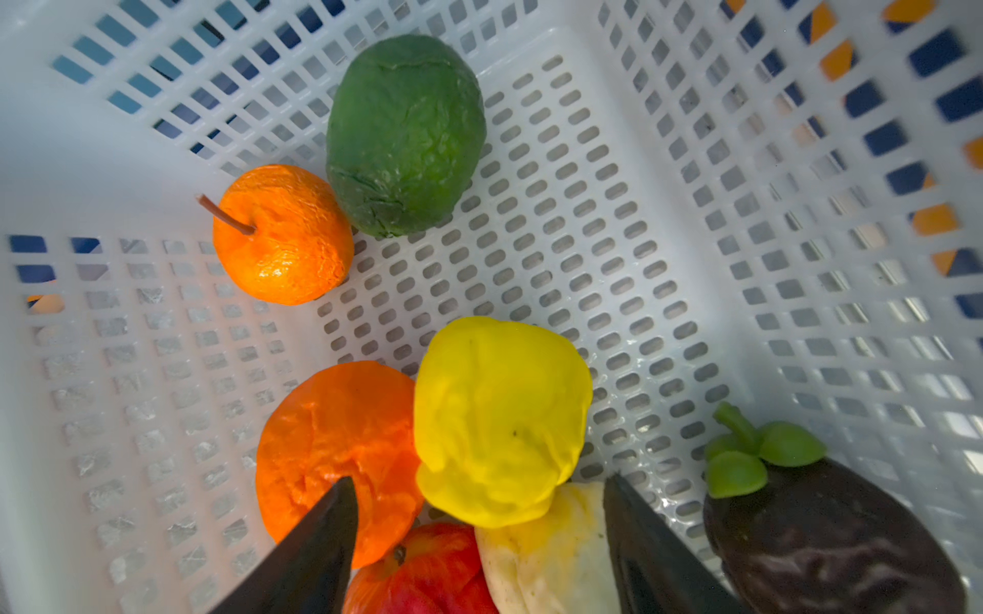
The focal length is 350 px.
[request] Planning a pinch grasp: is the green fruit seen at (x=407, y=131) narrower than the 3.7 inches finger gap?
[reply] yes
